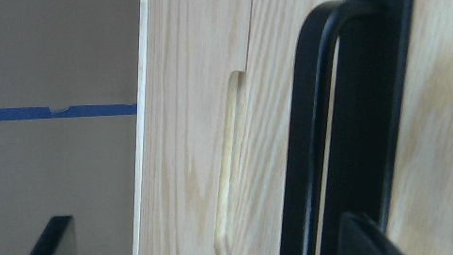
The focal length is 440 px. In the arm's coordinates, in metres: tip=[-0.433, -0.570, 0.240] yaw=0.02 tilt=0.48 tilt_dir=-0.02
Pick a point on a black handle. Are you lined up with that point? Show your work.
Black handle: at (368, 23)
Going straight down, the gripper lands at: (64, 112)
Gap right in the image ≈ 0.064 m
Gap up in the image ≈ 0.071 m
Image right, in the arm's axes = (cos(yaw), sin(yaw)) = (cos(0.02), sin(0.02)) = (1.000, 0.020)
Image up, in the arm's axes = (-sin(yaw), cos(yaw)) = (-0.020, 1.000)
Move = gap right × image right + gap up × image up = 0.064 × (1.000, 0.020) + 0.071 × (-0.020, 1.000) = (0.063, 0.072) m
New position = tip + move = (-0.433, -0.570) + (0.063, 0.072) = (-0.370, -0.498) m
Length of the move = √(0.063² + 0.072²) = 0.096 m
Lined up (within 0.02 m)? 0.096 ≥ 0.02, so no
